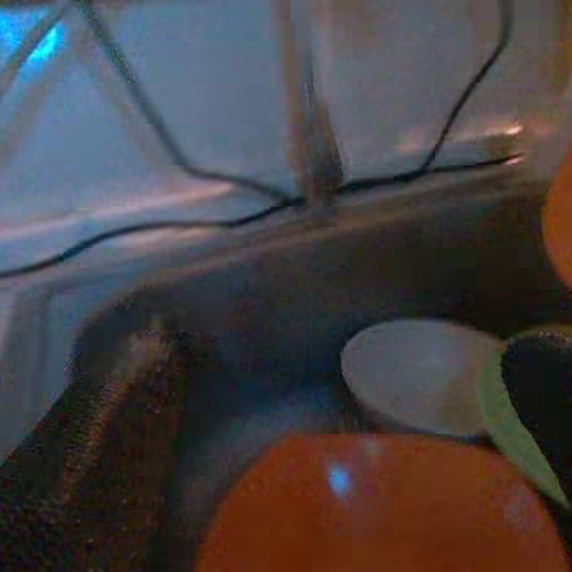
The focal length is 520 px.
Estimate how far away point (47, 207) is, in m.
0.44
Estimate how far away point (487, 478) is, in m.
0.33
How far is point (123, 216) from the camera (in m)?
0.46
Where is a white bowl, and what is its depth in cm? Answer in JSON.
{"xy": [412, 371], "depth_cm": 43.5}
